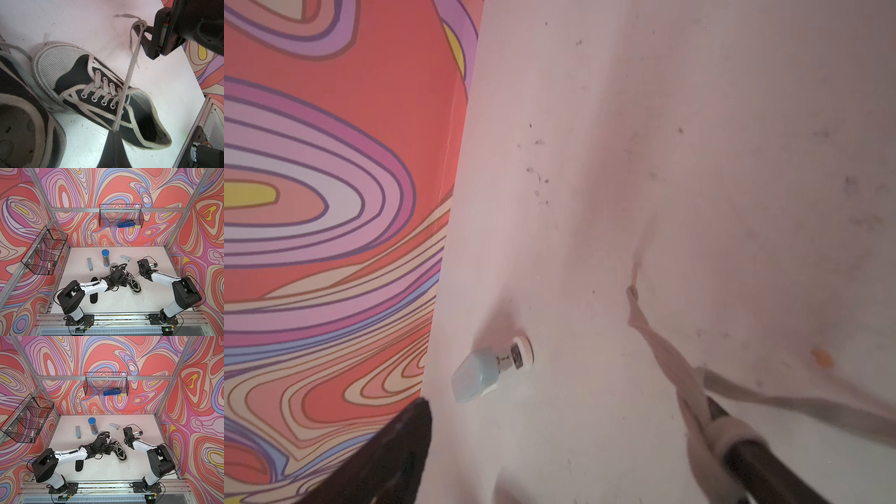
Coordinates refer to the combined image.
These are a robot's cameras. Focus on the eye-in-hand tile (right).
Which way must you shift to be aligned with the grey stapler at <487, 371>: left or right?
left
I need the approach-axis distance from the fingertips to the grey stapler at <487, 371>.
around 10.3 centimeters
